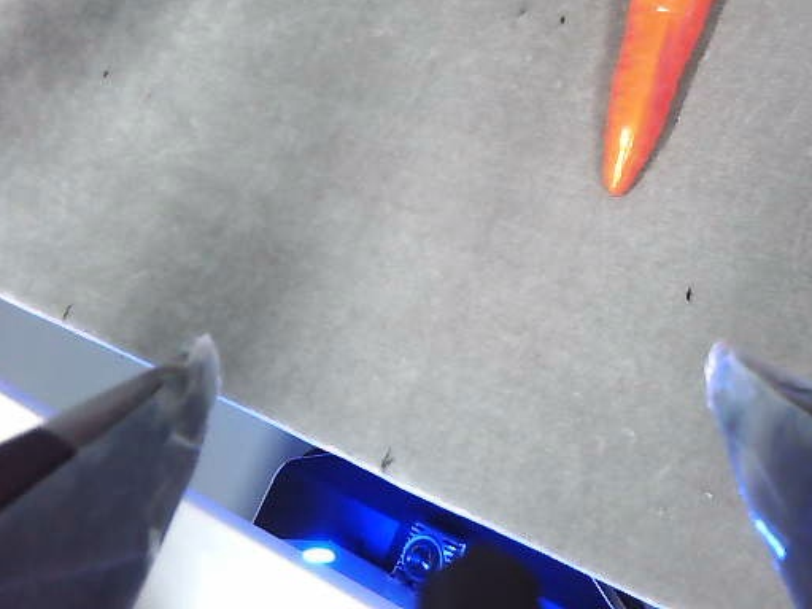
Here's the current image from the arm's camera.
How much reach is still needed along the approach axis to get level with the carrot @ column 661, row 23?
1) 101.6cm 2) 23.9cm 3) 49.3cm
2
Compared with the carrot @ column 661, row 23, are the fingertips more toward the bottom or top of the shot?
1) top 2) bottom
2
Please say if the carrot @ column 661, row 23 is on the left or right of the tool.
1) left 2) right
2
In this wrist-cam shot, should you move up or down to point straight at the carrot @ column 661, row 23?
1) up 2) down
1
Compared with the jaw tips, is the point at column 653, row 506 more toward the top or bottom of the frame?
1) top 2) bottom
2
